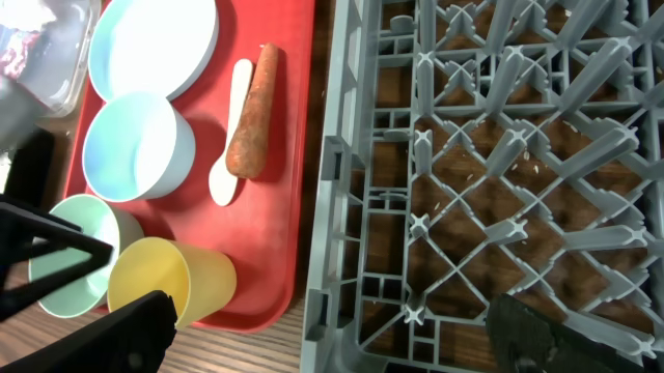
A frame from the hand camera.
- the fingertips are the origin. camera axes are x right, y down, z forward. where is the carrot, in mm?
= [-70, -102, 222]
